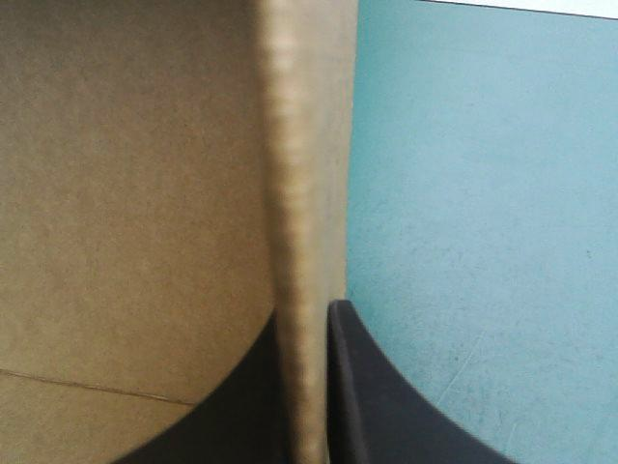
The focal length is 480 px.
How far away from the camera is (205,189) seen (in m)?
0.170

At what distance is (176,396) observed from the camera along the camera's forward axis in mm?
191

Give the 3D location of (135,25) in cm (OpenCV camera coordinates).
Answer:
(-5.7, -6.1, 16.0)

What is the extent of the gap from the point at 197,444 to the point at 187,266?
0.118 m

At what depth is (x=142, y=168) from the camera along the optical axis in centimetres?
17.0

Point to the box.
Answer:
(290, 193)

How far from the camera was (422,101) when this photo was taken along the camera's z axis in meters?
0.387

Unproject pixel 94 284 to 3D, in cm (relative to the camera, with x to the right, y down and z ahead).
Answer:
(-8.1, 2.8, 18.2)

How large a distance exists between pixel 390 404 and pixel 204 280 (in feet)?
0.374

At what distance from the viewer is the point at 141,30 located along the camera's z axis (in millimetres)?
160

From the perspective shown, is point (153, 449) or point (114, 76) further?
point (114, 76)

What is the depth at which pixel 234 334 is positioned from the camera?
18.1 centimetres

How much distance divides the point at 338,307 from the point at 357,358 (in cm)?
2.3

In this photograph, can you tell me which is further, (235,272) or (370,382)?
(235,272)

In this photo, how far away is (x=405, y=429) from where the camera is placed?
6.8 cm

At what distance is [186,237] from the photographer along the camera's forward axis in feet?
0.570

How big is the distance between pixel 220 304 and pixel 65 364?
0.070m
